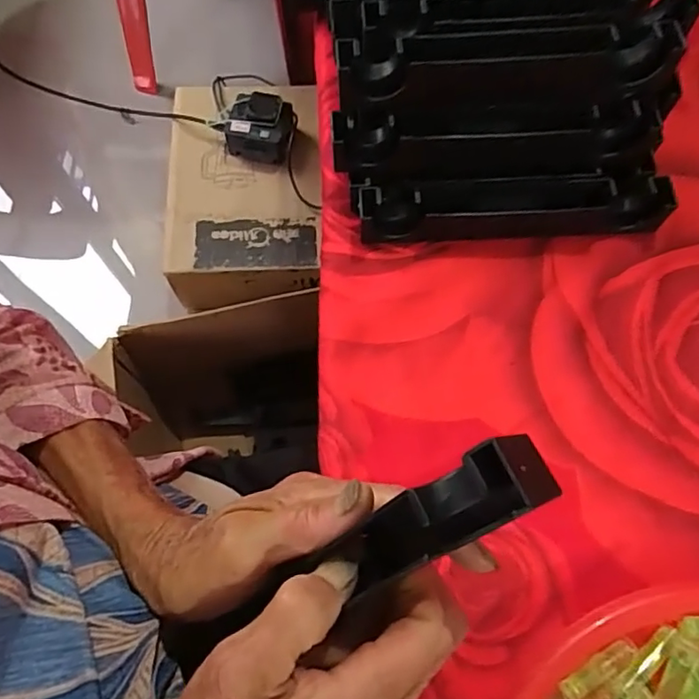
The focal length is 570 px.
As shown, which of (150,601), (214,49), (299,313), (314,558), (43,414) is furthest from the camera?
(214,49)

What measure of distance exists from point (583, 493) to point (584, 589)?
0.05 meters

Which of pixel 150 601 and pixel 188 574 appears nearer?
pixel 188 574

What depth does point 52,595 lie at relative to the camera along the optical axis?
0.22 metres

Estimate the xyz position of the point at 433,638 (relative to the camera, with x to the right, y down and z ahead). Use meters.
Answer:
(0.030, 0.105, 0.204)

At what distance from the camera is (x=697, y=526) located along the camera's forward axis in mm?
311

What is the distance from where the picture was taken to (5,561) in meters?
0.20

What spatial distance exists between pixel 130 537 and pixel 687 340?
342 millimetres

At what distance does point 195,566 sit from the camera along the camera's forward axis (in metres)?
0.23

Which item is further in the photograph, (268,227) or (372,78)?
(268,227)

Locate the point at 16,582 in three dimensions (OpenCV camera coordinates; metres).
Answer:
(-0.120, 0.084, 0.203)

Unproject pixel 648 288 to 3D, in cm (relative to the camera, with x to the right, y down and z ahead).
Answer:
(19.5, -4.0, 37.0)

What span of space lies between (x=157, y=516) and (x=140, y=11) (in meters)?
1.10

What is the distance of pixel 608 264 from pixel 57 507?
35.1cm

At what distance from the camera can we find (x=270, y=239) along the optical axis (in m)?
0.77

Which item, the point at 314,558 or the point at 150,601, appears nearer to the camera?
the point at 314,558

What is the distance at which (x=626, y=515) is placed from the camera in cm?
31.2

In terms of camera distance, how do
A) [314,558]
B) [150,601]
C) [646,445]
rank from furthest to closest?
[646,445]
[150,601]
[314,558]

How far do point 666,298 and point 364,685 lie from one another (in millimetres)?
306

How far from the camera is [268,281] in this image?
2.519 feet

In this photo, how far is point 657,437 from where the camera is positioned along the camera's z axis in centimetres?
33.2

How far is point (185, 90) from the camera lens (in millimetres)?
905

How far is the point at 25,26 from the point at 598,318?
1.41 metres
